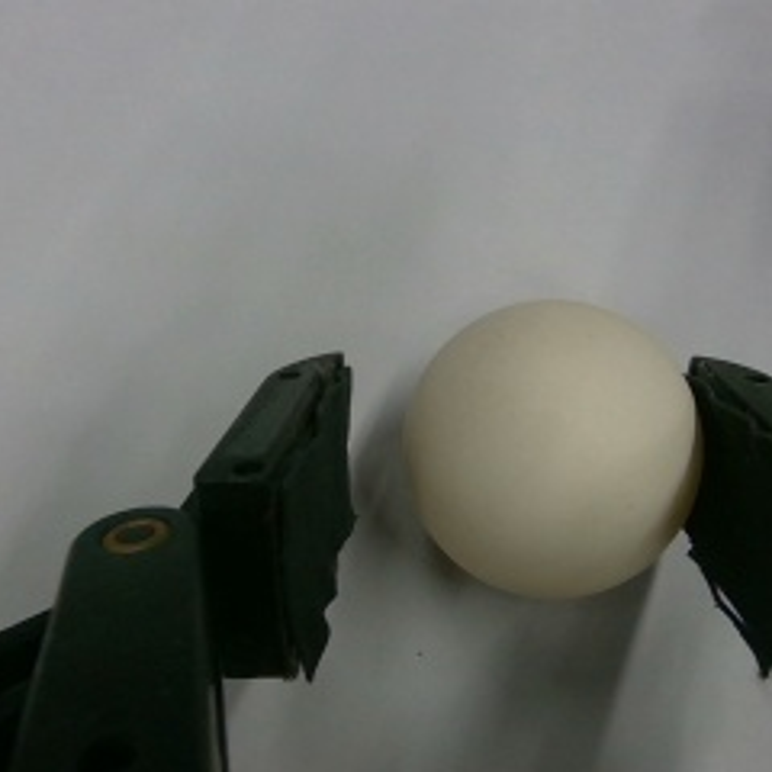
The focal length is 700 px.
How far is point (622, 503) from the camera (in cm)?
8.1
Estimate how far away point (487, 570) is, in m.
0.092
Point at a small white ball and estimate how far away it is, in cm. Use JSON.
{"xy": [551, 439], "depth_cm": 8.2}
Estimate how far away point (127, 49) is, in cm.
14.6
